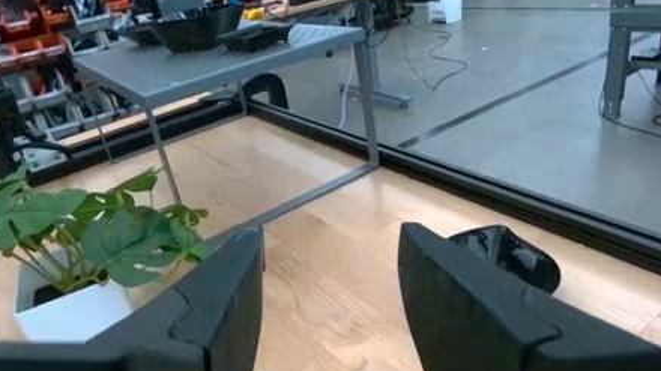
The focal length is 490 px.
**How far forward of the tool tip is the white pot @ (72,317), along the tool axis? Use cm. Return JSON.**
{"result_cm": 17.1}

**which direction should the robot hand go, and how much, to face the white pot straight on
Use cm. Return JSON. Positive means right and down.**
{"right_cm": -15.0, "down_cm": 15.8}

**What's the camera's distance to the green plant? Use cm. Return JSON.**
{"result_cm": 30.1}

